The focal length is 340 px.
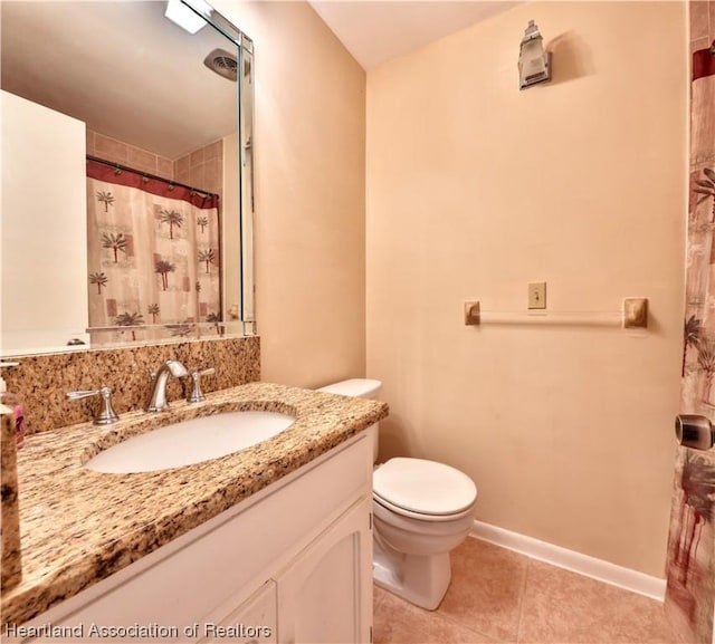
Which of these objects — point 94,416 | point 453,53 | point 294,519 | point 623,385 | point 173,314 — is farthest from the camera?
point 453,53

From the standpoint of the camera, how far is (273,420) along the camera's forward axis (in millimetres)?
929

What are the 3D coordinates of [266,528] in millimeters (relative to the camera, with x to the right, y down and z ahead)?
(-159, 361, 588)

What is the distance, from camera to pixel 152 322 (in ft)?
3.09

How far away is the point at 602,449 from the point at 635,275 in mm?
677

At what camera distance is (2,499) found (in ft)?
1.01

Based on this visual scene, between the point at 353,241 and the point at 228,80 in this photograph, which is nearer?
the point at 228,80

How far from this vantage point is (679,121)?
1.16m

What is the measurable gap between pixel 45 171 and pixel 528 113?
164 cm

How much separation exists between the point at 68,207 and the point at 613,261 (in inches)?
67.1

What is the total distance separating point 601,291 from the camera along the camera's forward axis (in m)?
1.29

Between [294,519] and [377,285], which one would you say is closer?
[294,519]

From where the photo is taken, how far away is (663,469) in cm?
122

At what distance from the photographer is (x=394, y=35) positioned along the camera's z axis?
158 cm

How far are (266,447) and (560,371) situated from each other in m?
1.24

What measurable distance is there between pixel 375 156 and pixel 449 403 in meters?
1.33

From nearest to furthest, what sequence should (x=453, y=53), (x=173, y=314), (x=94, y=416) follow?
1. (x=94, y=416)
2. (x=173, y=314)
3. (x=453, y=53)

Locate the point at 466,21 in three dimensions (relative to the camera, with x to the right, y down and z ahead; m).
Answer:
(0.48, -1.33, 1.49)

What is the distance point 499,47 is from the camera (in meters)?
1.46

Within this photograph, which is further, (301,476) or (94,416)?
(94,416)

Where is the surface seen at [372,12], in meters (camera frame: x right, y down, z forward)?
(0.07, -1.35, 1.46)

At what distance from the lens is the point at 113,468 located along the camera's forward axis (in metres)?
0.70

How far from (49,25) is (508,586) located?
7.26 feet
